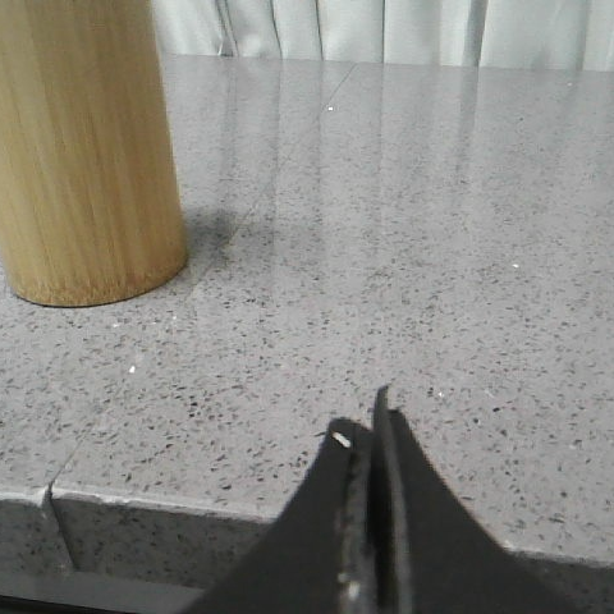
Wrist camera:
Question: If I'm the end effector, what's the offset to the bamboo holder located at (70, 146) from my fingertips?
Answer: 11.2 centimeters left; 3.8 centimeters up; 14.4 centimeters forward

